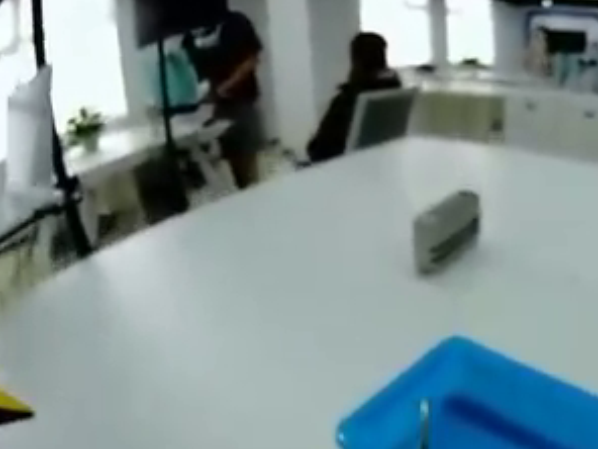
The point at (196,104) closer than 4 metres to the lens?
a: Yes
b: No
a

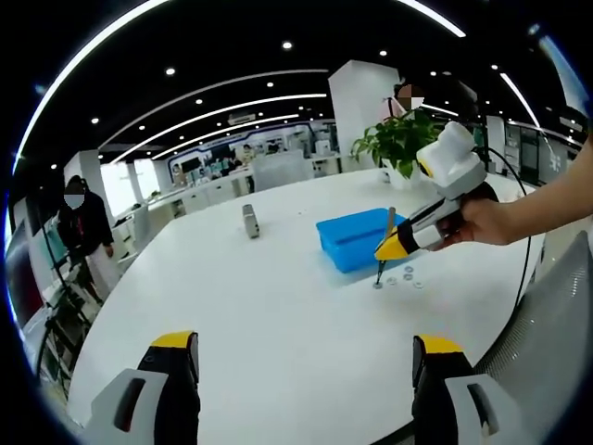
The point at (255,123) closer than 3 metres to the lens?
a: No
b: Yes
a

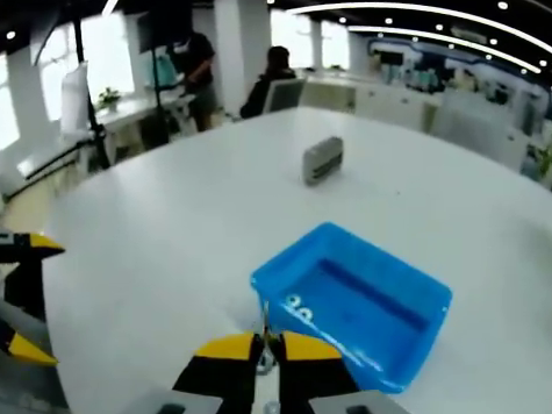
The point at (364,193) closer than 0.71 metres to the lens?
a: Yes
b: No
a

